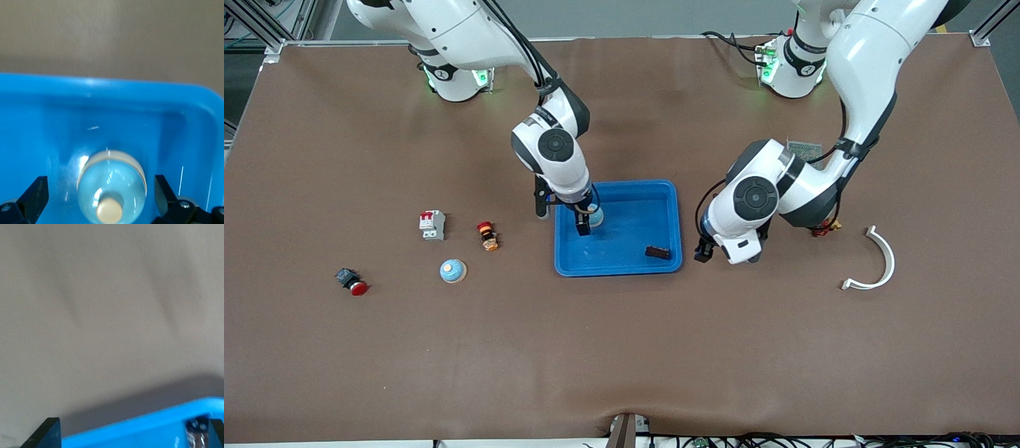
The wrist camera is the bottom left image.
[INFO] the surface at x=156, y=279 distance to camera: 239 mm
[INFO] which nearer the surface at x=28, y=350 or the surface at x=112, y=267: the surface at x=112, y=267
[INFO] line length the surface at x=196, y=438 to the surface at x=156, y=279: 160 mm
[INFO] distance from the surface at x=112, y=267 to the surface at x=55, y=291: 66 mm
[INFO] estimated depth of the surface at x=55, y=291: 273 mm
